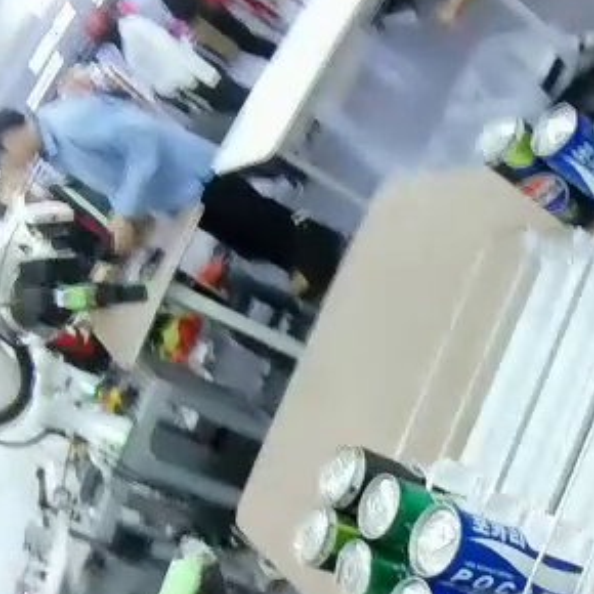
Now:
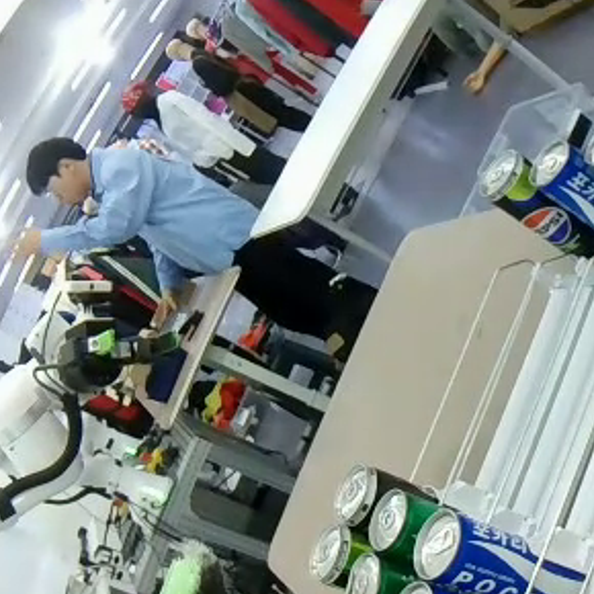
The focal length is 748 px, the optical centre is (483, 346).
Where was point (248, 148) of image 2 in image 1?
[211, 77]
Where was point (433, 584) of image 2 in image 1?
[431, 582]
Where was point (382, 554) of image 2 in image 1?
[373, 542]
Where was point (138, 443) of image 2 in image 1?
[96, 382]
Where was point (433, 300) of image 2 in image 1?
[412, 256]
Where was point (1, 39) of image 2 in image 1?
out of view
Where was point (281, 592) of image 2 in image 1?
[240, 536]
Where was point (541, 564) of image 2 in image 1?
[541, 559]
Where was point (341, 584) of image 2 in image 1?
[328, 569]
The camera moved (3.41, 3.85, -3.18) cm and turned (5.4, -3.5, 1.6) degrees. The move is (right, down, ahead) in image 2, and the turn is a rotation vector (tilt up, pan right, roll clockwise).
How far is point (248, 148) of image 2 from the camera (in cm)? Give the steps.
In image 1: (211, 77)
Lens distortion: too large to triangulate
Depth by eye ≈ 376.1 cm
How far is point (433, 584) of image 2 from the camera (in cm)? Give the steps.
In image 1: (431, 582)
Lens distortion: too large to triangulate
Depth by eye ≈ 50.1 cm
